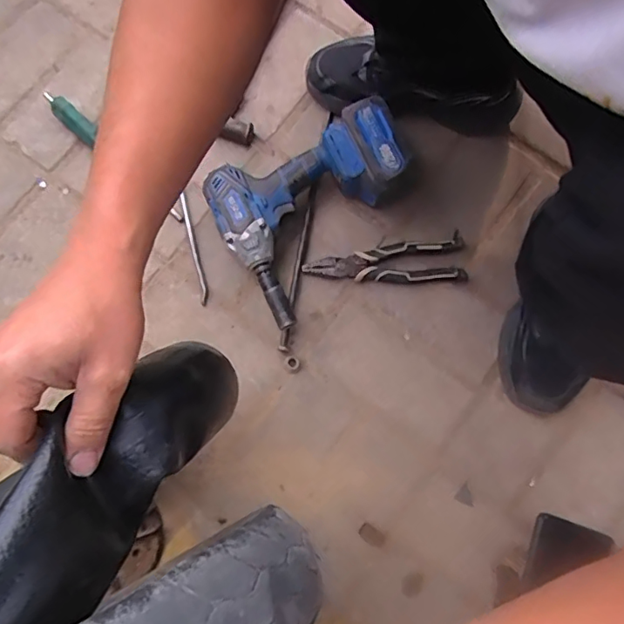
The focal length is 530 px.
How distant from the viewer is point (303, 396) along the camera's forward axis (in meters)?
0.634

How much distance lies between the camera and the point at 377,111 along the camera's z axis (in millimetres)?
622

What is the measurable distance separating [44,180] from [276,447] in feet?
1.465

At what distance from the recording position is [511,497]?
1.980ft

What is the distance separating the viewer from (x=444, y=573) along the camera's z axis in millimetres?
589

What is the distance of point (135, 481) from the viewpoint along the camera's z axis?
0.991 ft

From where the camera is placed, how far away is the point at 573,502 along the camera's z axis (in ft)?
1.988

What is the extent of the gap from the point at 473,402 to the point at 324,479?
0.646 feet

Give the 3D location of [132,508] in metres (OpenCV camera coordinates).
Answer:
(-0.105, 0.116, 0.313)

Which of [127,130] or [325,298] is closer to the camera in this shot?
[127,130]

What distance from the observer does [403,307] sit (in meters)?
0.647

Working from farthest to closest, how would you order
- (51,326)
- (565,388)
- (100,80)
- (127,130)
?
(100,80)
(565,388)
(127,130)
(51,326)

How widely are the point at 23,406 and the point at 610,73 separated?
313 mm

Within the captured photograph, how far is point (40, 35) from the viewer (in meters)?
0.713

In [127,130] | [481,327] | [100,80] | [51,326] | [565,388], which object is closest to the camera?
[51,326]

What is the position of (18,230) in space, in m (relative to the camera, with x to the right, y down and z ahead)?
(-0.368, -0.102, 0.667)

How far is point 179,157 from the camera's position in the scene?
328 mm

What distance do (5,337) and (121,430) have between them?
81 millimetres

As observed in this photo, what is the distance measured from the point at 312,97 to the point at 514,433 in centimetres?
49.6

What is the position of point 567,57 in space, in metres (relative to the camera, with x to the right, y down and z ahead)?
(0.125, -0.124, 0.260)

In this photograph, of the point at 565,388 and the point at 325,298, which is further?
the point at 325,298

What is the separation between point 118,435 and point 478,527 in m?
0.452
